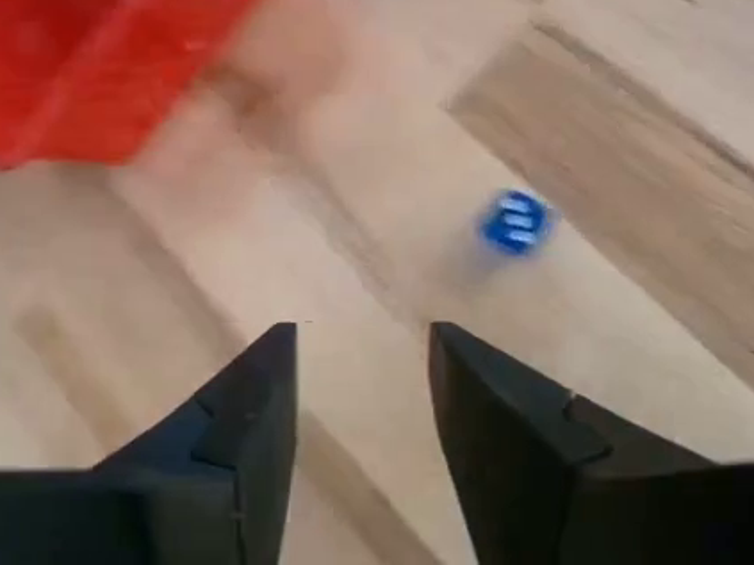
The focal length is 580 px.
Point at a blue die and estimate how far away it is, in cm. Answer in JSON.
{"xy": [516, 220], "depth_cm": 15.3}
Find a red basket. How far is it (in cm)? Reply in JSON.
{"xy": [49, 24], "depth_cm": 20.2}
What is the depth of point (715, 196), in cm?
15.3
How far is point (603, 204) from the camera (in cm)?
15.9
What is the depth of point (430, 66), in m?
0.174
